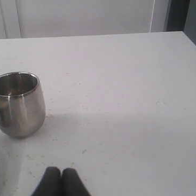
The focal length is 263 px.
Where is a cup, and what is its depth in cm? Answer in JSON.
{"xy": [18, 104], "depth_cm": 35.1}
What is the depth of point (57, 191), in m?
0.094
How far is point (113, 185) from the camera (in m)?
0.314
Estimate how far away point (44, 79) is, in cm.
52.9
